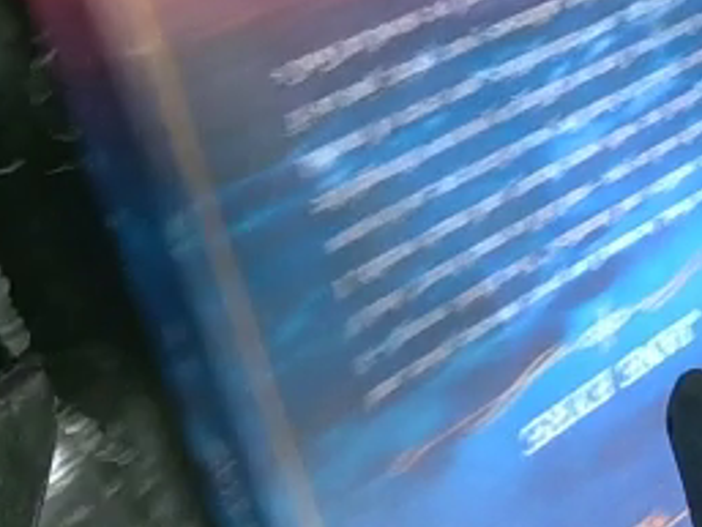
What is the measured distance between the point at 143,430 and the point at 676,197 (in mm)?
103

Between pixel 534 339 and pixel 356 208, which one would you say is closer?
pixel 356 208

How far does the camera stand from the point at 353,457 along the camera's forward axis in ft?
0.532

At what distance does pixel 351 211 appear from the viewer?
0.153 meters

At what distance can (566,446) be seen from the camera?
18.9cm

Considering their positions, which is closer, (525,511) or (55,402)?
(55,402)

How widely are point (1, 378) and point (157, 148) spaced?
37mm

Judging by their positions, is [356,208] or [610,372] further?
[610,372]

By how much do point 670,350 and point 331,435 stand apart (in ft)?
0.250

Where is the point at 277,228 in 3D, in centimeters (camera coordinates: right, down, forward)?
(-1.0, -0.5, 14.7)

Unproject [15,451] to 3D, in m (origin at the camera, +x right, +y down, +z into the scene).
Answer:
(-0.042, 0.023, 0.133)

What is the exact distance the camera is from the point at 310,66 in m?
0.145

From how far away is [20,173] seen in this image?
150 mm

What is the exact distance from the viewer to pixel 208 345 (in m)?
0.146

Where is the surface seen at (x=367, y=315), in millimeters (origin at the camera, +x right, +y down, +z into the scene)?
(3, 8, 159)

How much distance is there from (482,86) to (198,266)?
53mm

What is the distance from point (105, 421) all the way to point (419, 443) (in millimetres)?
49

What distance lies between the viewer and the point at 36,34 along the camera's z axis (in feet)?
0.479

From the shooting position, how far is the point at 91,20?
0.424 feet

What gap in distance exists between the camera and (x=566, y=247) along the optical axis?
0.589 feet

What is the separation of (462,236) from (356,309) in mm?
22
